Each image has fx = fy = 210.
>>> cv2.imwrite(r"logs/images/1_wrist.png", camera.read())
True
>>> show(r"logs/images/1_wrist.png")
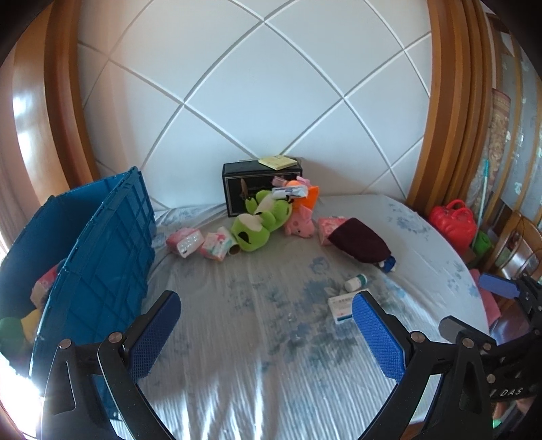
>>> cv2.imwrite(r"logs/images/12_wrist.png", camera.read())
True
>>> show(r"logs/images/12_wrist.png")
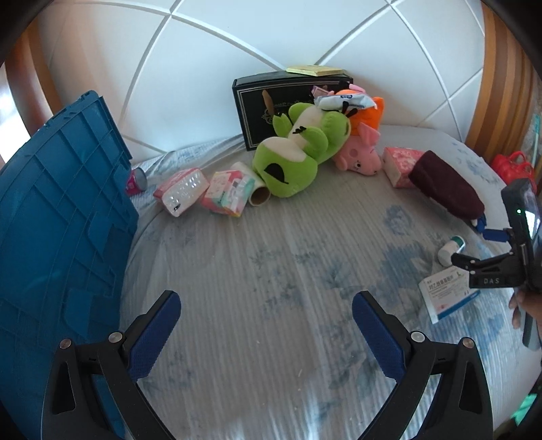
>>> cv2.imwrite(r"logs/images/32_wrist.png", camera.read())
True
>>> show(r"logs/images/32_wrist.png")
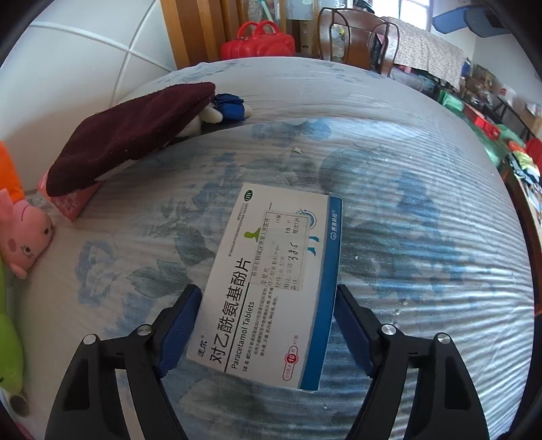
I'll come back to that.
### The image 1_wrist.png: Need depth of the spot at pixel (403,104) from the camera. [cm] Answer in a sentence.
It's 66.2 cm away.

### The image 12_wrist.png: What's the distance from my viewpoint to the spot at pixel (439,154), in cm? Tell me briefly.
Looks like 44.0 cm.

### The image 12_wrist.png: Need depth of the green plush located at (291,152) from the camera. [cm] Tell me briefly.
33.1 cm from the camera.

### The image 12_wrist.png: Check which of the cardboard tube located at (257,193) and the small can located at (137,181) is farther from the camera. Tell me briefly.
the small can

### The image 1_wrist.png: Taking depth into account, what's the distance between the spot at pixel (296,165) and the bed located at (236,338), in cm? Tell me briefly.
Somewhere around 59.7 cm.

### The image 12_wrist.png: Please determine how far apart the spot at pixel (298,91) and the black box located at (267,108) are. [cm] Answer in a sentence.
My estimate is 8.2 cm.

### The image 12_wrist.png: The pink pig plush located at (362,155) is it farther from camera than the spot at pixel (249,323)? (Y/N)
Y.

